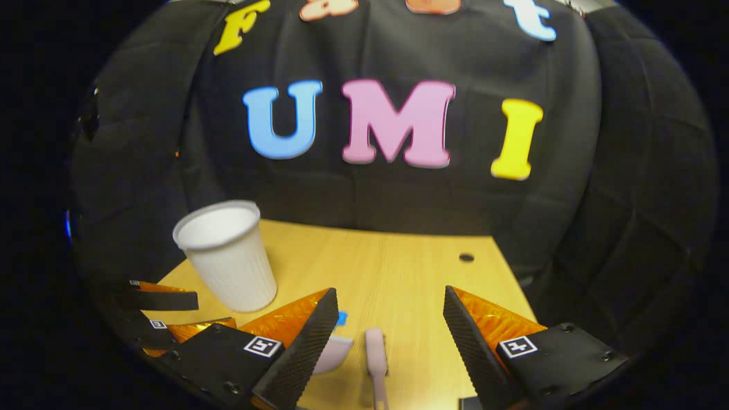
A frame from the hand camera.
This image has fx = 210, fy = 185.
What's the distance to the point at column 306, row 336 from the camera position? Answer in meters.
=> 0.079 meters
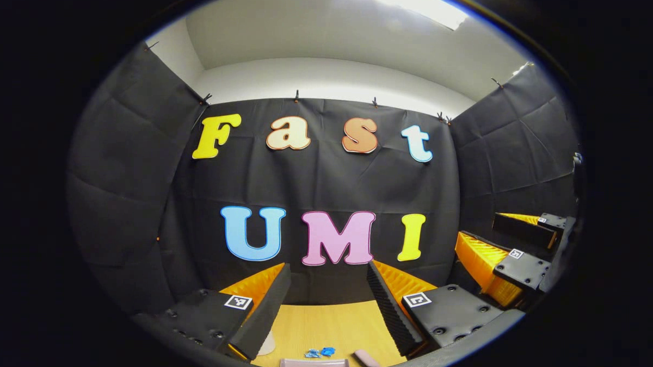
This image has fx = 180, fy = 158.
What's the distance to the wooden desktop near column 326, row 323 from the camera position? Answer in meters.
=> 0.473 meters
